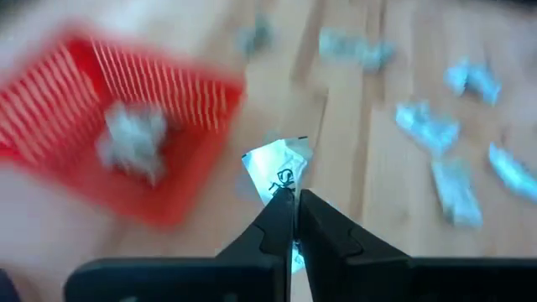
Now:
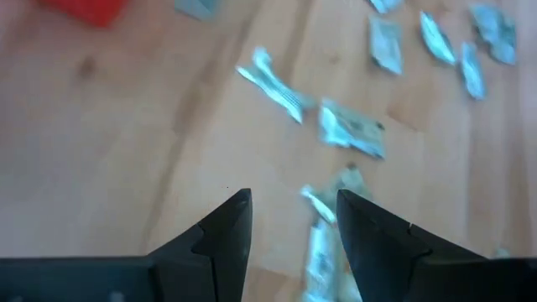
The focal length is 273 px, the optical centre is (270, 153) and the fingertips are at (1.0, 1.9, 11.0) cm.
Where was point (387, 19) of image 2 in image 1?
[450, 159]
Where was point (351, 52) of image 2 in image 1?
[418, 206]
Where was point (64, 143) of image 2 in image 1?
out of view
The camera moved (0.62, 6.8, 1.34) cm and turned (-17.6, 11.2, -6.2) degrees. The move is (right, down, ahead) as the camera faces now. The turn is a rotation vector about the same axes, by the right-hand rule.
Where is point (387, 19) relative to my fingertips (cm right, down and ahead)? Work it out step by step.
Same point in image 1: (450, 159)
Lens distortion: small
Corrected for the turn = (450, 159) rotated by (17.6, -11.2, 6.2) degrees = (388, 92)
Shift in y = 92 - 19 = 73 px
Pixels from centre = 92 - 153 = -61 px
Depth = (focal length · move down - pixels from centre · move ahead) / shift = (273 · 6.8 - (-61) · 1.34) / 73 = (1856.4 - (-81.74)) / 73 = 1938.14 / 73 = 26.5 cm
Right of the camera ≈ 11.5 cm
Down from the camera ≈ -13.2 cm
From the fingertips = (right, down, depth) - fingertips = (11.5, -13.2, 26.5) - (1.0, 1.9, 11.0) = (10.5, -15.1, 15.5) cm
Between the fingers? no
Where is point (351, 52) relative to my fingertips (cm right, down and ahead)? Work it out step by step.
Same point in image 1: (418, 206)
Lens distortion: small
Corrected for the turn = (418, 206) rotated by (17.6, -11.2, 6.2) degrees = (351, 132)
Shift in y = 132 - 52 = 80 px
Pixels from centre = 132 - 153 = -21 px
Depth = (focal length · move down - pixels from centre · move ahead) / shift = (273 · 6.8 - (-21) · 1.34) / 80 = (1856.4 - (-28.14)) / 80 = 1884.54 / 80 = 23.6 cm
Right of the camera = (x - centre x) · depth / focal length = (351 - 270) · 23.6 / 273 = 7.0 cm
Down from the camera = (y - centre y) · depth / focal length = (52 - 153) · 23.6 / 273 = -8.7 cm
From the fingertips = (right, down, depth) - fingertips = (7.0, -8.7, 23.6) - (1.0, 1.9, 11.0) = (6.0, -10.6, 12.6) cm
Between the fingers? no
